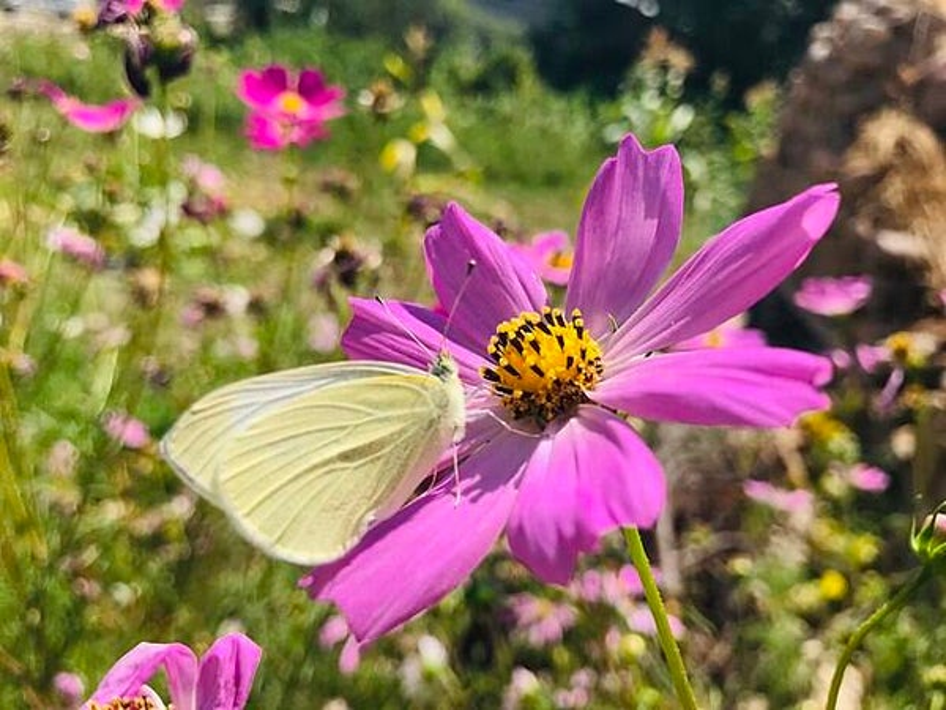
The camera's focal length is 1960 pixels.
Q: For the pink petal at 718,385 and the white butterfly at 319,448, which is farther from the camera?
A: the white butterfly
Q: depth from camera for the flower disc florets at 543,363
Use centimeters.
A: 21.4 cm
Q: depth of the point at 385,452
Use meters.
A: 0.212 m
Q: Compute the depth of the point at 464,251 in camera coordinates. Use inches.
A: 8.9 in
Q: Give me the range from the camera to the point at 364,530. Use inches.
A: 7.6 in
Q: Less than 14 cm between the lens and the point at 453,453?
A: no
